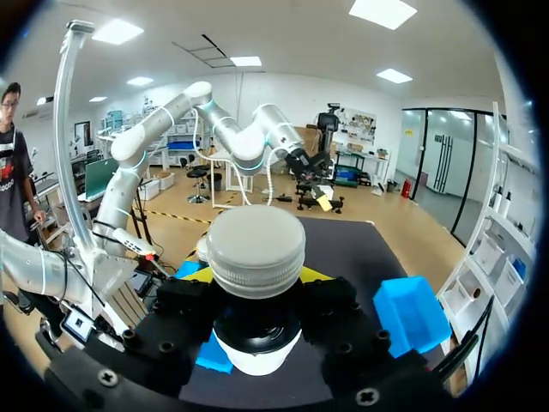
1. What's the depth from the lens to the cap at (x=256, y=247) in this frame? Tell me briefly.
Close to 0.07 metres.
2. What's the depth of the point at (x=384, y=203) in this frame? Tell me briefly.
Close to 3.03 metres.
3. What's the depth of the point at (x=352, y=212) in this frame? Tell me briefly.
Close to 2.65 metres.
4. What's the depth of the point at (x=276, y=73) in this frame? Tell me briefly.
Close to 3.60 metres.
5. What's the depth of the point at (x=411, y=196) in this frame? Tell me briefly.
Close to 3.44 metres.
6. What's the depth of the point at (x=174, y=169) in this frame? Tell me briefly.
Close to 4.08 metres.
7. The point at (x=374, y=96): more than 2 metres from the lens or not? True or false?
True
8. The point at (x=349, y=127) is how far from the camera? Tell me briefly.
About 3.95 metres from the camera.
